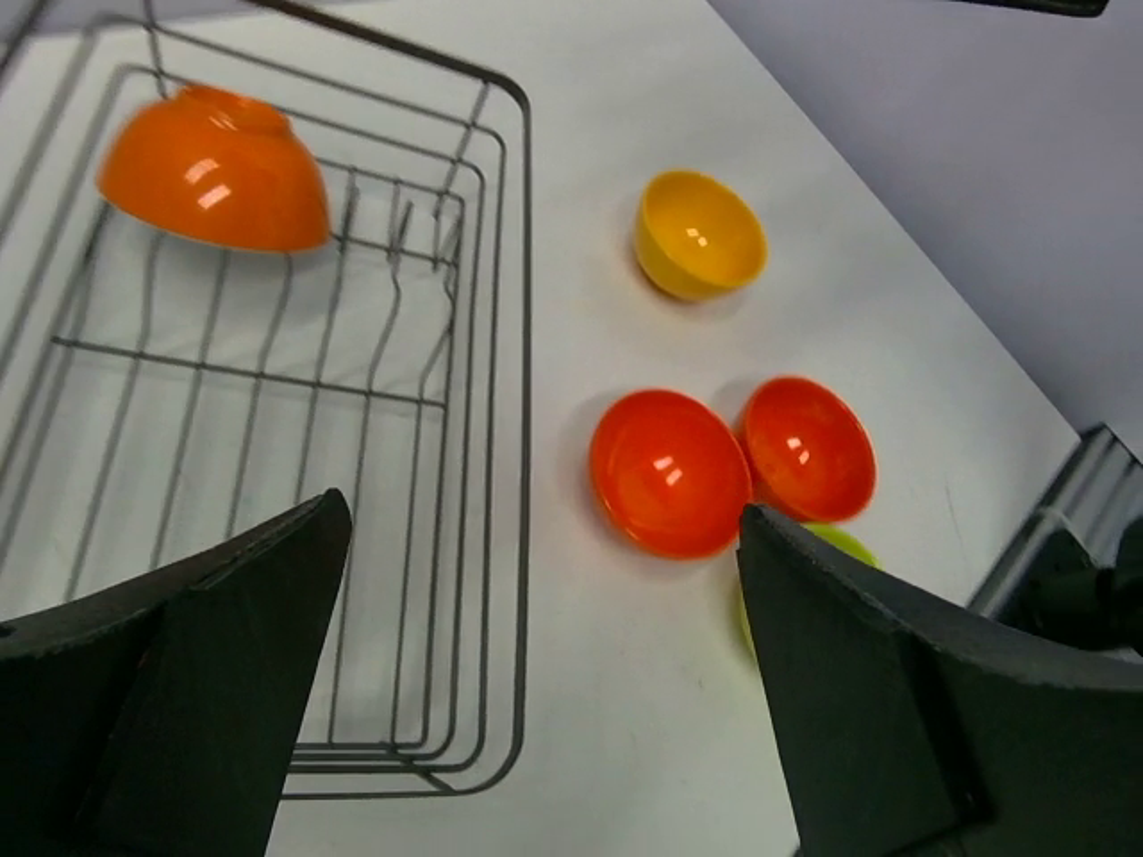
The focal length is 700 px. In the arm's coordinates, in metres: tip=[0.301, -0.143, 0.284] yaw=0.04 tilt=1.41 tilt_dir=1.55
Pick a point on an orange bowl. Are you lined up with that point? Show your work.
Orange bowl: at (208, 165)
Spot straight below the gripper: (374, 699)
Error right in the picture ≈ -0.128 m
Error up in the picture ≈ 0.219 m
Picture right, in the arm's axes = (cos(yaw), sin(yaw)) = (cos(0.04), sin(0.04)) = (0.999, 0.040)
Picture up, in the arm's axes = (-sin(yaw), cos(yaw)) = (-0.040, 0.999)
Move = error right × picture right + error up × picture up = -0.128 × (0.999, 0.040) + 0.219 × (-0.040, 0.999) = (-0.137, 0.214) m
Target = tip + move = (0.301, -0.143) + (-0.137, 0.214) = (0.164, 0.071) m
Length of the move = √((-0.137)² + 0.214²) = 0.254 m
Lined up (within 0.02 m)? 0.254 ≥ 0.02, so no
